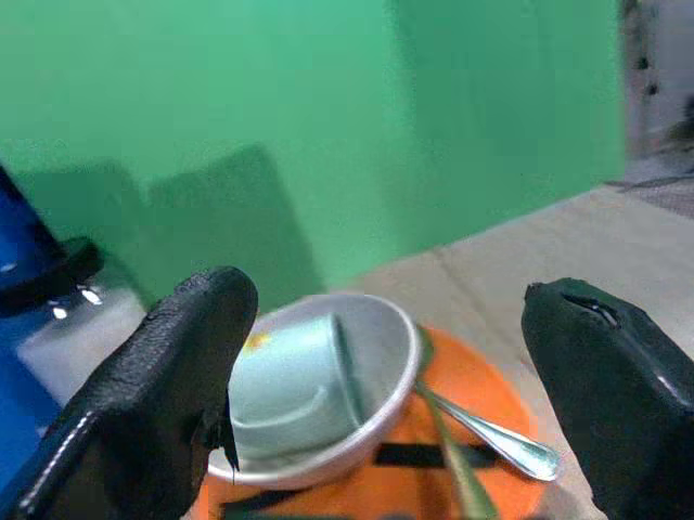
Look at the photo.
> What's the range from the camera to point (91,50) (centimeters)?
36.1
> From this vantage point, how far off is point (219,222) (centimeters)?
44.2
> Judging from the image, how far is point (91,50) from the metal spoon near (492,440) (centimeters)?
41.7
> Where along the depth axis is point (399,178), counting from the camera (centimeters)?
45.3
